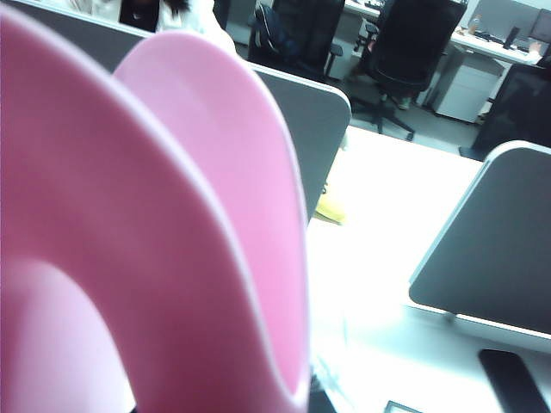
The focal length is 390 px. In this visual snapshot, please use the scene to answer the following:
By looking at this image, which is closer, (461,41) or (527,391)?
(527,391)

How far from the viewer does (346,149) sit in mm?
1114

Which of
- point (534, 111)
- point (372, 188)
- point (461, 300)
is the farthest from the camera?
point (534, 111)

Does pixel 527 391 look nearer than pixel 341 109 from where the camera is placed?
No

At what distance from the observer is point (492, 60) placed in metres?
3.675

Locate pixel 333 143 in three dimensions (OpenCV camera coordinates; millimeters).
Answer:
(70, -82, 516)

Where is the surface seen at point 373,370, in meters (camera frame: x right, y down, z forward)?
(0.138, 0.246, 0.586)

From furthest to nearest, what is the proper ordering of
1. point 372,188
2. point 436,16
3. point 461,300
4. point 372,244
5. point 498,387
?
point 436,16 > point 372,188 > point 372,244 > point 461,300 > point 498,387

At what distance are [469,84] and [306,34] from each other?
6.216ft

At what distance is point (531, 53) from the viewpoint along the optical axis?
11.398 feet

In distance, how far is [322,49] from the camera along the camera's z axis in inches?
109.09

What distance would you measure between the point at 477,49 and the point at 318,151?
11.438 feet

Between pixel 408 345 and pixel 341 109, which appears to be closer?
pixel 341 109

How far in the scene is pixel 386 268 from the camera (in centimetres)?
77.7

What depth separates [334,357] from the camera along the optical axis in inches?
23.07

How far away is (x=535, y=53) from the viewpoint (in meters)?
3.532

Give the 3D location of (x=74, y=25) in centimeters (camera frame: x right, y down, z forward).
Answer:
(-23.9, -20.9, 45.6)

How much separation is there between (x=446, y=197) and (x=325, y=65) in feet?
6.644

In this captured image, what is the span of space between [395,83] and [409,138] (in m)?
0.598

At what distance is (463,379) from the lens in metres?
0.611

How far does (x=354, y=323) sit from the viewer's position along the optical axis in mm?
649

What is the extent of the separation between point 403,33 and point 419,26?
0.369 ft

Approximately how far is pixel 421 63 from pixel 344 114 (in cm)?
272.1
